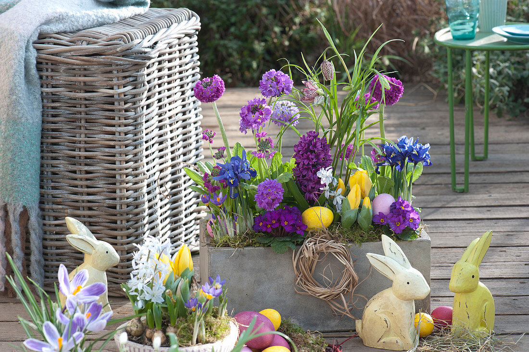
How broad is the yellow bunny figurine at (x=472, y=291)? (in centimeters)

7.1 centimeters

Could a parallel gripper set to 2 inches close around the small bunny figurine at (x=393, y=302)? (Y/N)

N

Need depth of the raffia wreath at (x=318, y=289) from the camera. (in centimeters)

159.1 centimeters

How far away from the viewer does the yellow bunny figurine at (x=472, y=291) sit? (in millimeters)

1540 millimeters

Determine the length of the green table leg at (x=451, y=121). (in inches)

15.2 inches

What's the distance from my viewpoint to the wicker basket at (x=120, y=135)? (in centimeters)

167.0 centimeters

